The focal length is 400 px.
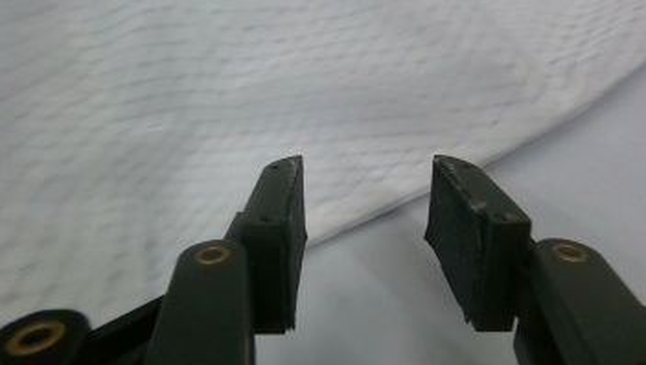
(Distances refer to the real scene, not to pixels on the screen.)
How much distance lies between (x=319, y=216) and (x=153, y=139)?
79 millimetres

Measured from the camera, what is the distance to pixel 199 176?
0.505ft

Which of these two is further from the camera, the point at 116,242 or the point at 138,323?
the point at 116,242

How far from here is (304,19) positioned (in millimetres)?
180

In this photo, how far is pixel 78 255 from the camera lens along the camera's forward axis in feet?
0.486

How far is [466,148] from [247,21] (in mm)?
115

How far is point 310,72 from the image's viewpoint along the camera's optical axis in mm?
163

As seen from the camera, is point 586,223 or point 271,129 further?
point 271,129

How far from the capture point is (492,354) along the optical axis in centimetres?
10.7

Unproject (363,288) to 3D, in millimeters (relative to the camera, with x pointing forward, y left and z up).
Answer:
(122, -13, -32)

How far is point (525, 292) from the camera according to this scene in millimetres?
70

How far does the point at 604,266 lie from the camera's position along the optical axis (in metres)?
0.065

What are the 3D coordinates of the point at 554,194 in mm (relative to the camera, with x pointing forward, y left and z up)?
(123, -74, -4)

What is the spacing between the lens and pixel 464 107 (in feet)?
0.477

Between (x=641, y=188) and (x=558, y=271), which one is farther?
(x=641, y=188)

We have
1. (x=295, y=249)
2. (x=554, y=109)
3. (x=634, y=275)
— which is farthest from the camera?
(x=554, y=109)

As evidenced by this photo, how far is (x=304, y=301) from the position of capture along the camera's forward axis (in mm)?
123

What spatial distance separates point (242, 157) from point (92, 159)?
0.064 metres

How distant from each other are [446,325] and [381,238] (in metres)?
0.032

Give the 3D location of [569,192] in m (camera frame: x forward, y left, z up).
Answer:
(0.123, -0.079, -0.003)

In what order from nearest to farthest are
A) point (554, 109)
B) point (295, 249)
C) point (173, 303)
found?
point (173, 303) → point (295, 249) → point (554, 109)

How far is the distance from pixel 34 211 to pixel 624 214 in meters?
0.209
